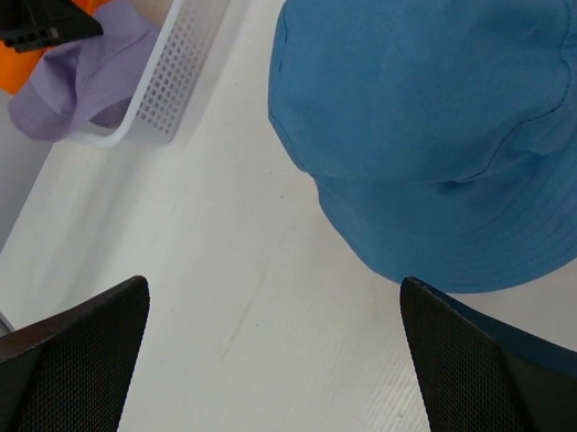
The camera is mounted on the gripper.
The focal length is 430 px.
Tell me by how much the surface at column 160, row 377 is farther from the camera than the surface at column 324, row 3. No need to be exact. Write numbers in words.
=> twenty-nine centimetres
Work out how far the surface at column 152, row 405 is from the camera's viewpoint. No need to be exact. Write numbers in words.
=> fifty-one centimetres
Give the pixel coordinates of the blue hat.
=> column 439, row 111
